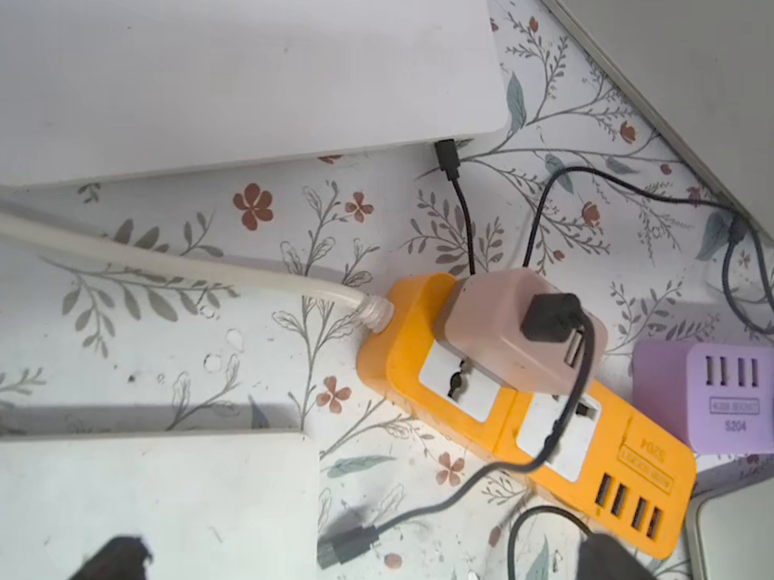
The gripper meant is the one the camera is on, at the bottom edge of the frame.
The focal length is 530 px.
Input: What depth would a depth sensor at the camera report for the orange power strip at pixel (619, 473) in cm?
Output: The camera is separated from the orange power strip at pixel (619, 473) by 22.3 centimeters.
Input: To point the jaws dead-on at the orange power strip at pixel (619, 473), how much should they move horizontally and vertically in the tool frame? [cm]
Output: The alignment correction needed for the orange power strip at pixel (619, 473) in the end effector's frame is 10.2 centimeters to the right and 8.6 centimeters down.
